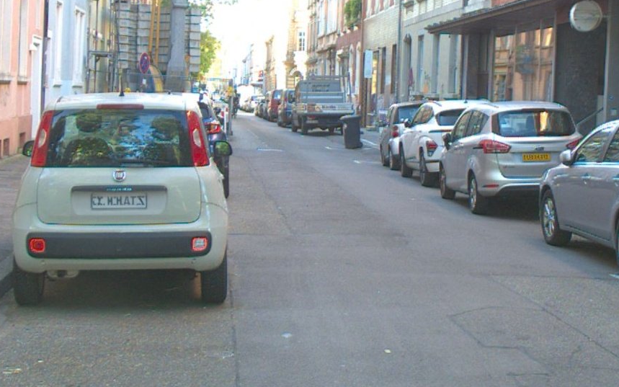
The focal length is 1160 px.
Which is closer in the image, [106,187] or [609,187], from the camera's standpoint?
[106,187]

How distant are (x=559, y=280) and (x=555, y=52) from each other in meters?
15.2

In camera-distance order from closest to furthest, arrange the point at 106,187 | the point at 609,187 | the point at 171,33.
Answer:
the point at 106,187 → the point at 609,187 → the point at 171,33

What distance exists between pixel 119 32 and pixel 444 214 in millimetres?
27408

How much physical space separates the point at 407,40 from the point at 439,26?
515 inches

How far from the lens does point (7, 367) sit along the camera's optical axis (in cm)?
683

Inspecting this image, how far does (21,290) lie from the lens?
339 inches

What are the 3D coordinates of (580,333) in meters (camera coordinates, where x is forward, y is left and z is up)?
(8.13, -1.87, -0.92)

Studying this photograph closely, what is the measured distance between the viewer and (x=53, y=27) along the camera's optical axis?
29.9 m

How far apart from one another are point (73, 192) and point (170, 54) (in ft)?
107

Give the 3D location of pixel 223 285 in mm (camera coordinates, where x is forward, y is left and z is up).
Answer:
(8723, 647, -650)

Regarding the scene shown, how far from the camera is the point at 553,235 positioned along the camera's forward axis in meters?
13.9

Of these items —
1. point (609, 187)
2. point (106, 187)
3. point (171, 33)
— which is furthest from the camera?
point (171, 33)

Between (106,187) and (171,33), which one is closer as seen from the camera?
(106,187)

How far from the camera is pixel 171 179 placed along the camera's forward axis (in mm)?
8460

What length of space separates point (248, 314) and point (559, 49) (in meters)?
18.3

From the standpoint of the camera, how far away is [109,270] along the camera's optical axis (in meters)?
8.39

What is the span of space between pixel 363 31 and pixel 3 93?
128 ft

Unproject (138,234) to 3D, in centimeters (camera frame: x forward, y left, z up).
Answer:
(839, 123, -28)

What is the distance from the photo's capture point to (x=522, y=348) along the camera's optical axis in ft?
24.6

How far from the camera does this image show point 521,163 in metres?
16.7

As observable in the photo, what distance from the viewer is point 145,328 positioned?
26.5 ft
